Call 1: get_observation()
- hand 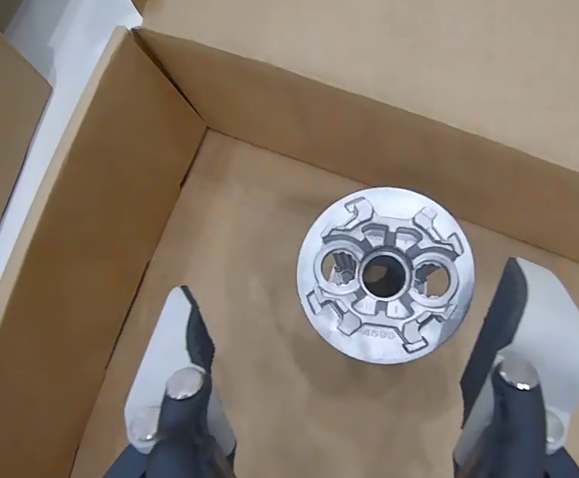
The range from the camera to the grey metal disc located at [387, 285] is 11.9 cm.
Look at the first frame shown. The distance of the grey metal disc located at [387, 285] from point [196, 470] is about 7.3 cm.
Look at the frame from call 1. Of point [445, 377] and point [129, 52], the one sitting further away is point [445, 377].
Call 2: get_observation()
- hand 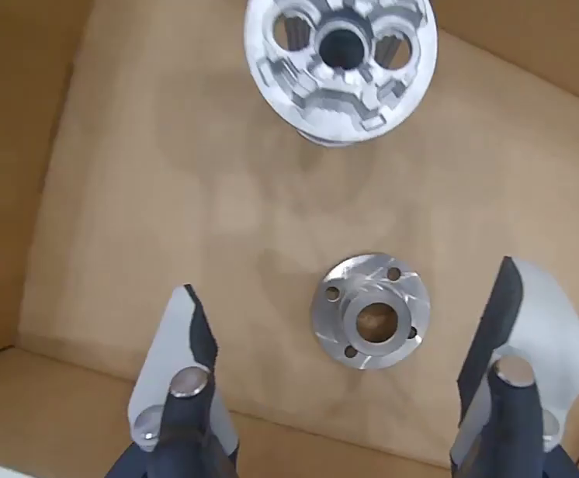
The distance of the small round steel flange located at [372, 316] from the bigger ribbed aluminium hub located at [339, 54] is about 11.7 cm.
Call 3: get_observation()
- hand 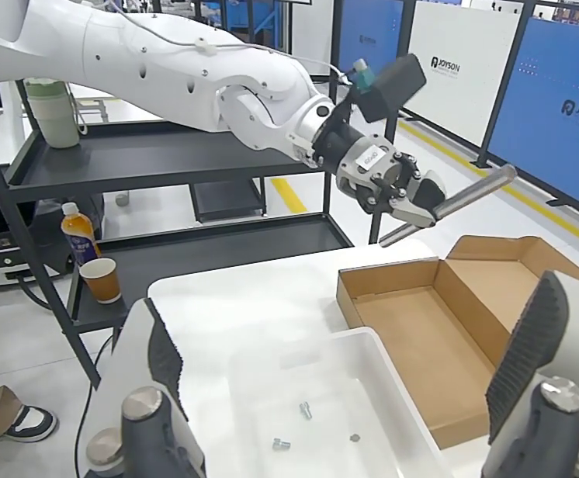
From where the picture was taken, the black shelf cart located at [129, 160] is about 76.5 cm away.
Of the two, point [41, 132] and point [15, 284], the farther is point [15, 284].
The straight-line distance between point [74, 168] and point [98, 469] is 76.7 cm.
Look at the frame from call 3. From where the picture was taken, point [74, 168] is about 74.9 cm away.
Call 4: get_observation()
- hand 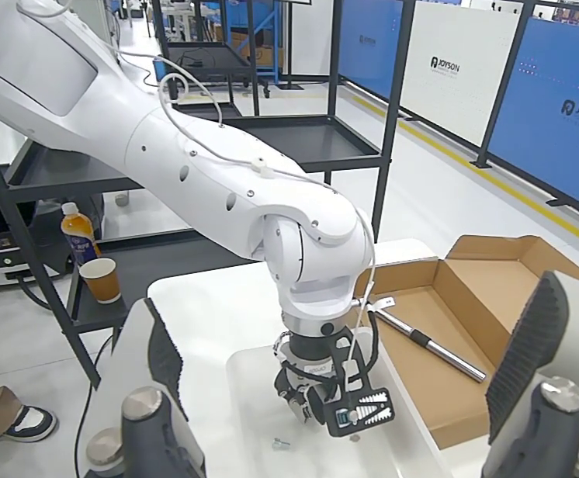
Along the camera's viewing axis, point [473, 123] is 240.6 cm out.
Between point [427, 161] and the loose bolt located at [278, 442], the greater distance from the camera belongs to point [427, 161].
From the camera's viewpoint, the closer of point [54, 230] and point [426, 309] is point [426, 309].
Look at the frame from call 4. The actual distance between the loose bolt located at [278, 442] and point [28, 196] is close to 55.7 cm.
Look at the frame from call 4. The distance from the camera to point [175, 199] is 36.3 cm.
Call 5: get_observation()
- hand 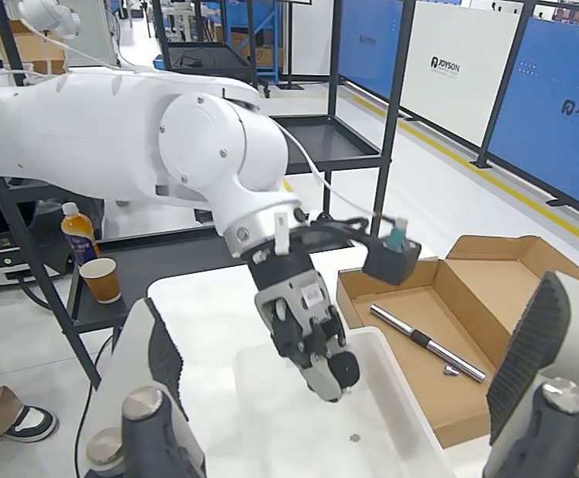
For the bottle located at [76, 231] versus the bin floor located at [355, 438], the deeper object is the bottle.
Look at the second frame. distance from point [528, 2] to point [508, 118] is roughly 5.4 cm
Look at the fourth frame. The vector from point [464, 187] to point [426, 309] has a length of 178.2 cm.
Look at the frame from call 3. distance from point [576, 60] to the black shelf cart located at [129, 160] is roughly 213.1 cm
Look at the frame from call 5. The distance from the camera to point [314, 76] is 374.2 cm.
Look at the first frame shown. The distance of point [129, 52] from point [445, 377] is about 17.9 cm.
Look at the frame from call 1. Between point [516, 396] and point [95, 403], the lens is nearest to point [516, 396].
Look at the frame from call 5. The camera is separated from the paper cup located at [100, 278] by 86.3 cm.
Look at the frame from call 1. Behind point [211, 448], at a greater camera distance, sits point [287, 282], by 10.5 cm.
